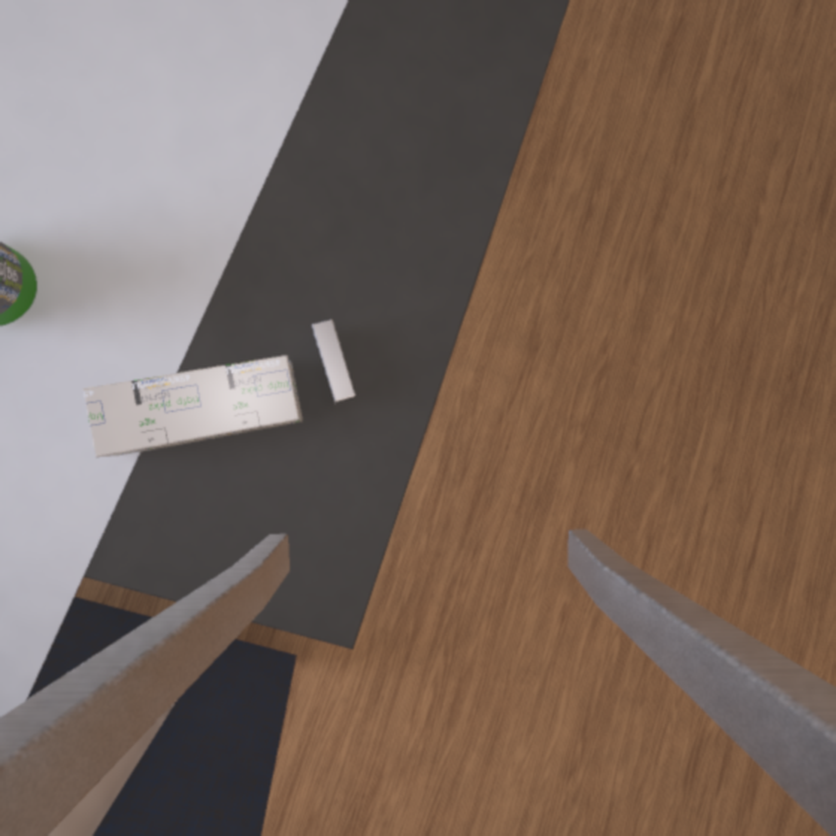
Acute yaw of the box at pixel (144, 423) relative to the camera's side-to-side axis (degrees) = 11
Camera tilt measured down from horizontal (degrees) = 80
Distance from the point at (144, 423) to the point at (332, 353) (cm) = 12.7
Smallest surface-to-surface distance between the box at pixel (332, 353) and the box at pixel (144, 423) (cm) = 2.2
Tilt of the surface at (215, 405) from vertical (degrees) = 90
